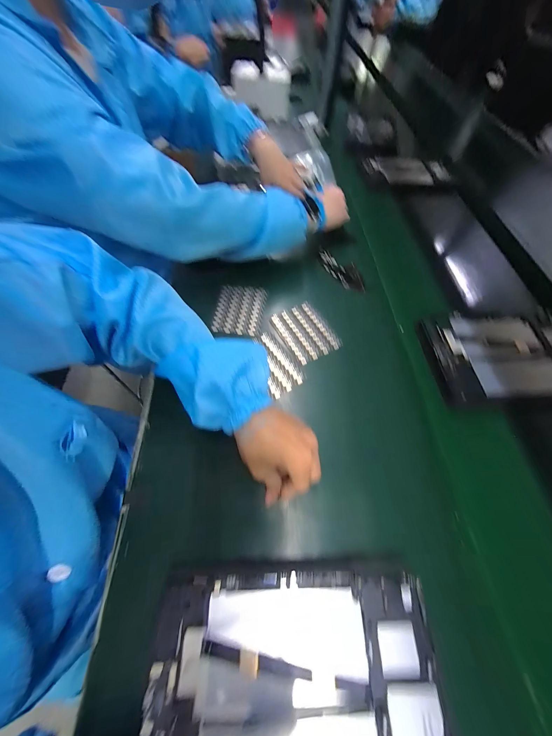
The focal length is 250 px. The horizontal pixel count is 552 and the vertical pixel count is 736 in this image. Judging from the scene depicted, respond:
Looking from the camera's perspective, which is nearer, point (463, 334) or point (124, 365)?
point (124, 365)

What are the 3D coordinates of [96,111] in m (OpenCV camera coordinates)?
(-0.221, -0.316, 0.314)

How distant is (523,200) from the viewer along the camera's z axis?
956 mm

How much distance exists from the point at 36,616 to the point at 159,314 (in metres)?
0.329

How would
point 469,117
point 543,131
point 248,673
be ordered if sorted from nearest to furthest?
1. point 248,673
2. point 543,131
3. point 469,117

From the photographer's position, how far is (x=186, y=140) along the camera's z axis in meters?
0.631

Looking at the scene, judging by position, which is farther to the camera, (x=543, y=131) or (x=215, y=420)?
(x=543, y=131)

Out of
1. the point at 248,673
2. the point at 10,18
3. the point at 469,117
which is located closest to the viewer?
the point at 248,673

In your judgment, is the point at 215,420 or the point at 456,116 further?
the point at 456,116

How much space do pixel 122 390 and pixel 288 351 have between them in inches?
26.16

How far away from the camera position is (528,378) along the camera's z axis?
0.361 metres

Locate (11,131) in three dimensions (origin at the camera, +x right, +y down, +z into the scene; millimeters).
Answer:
(-307, -274, 295)

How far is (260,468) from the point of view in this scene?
0.260 metres

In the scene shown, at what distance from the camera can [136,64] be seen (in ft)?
1.614

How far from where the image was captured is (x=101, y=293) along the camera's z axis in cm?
25.0

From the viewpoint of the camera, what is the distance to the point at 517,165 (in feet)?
3.033

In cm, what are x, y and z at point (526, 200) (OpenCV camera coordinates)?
(93.2, -62.3, 94.8)

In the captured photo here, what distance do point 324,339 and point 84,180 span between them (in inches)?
15.14

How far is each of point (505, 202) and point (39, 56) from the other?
1384mm

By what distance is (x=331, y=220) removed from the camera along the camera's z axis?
19.55 inches

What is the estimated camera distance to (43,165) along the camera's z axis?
31.3cm

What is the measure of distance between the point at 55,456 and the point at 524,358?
59.1 cm

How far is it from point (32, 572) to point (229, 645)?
0.210 m
